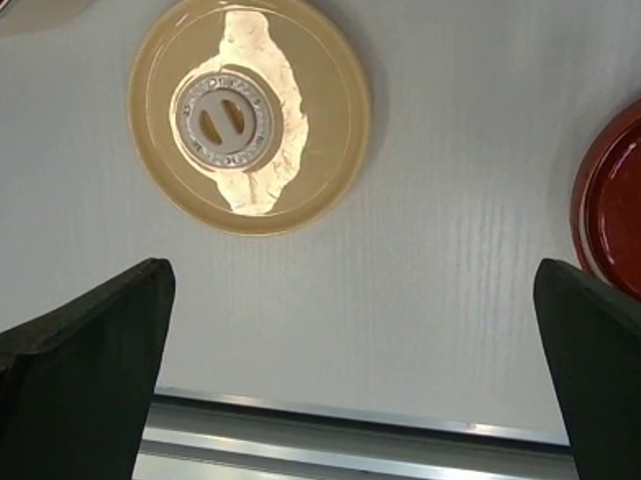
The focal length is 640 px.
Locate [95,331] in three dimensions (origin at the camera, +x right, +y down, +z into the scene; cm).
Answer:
(-3.7, 1.5, 11.1)

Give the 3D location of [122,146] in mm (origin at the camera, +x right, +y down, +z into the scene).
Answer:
(-98, -47, 322)

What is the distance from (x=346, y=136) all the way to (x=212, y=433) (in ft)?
0.626

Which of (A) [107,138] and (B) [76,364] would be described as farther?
(A) [107,138]

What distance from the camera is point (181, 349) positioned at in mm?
356

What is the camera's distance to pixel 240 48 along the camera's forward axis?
284mm

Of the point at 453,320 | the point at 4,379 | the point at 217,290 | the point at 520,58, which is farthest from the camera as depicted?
the point at 217,290

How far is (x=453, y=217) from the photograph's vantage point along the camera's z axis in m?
0.296

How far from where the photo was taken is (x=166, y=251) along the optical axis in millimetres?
337

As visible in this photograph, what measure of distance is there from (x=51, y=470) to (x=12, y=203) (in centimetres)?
28.5

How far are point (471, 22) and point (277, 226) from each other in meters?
0.129

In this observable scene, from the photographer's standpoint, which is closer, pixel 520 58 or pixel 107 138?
pixel 520 58

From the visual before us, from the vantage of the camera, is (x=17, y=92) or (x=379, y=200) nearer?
(x=379, y=200)

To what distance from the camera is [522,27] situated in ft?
0.856

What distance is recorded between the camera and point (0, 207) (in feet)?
1.150

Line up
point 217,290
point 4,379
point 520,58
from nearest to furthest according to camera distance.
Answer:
point 4,379, point 520,58, point 217,290

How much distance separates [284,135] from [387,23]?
6.8 cm

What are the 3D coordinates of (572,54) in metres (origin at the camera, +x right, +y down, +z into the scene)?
(0.107, -0.078, 0.260)

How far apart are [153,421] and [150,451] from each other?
2.0 cm

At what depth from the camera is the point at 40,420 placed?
9.3 cm

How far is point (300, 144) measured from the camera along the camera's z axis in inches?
11.50

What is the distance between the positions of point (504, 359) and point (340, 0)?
187 millimetres

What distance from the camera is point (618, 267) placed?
28.0 cm
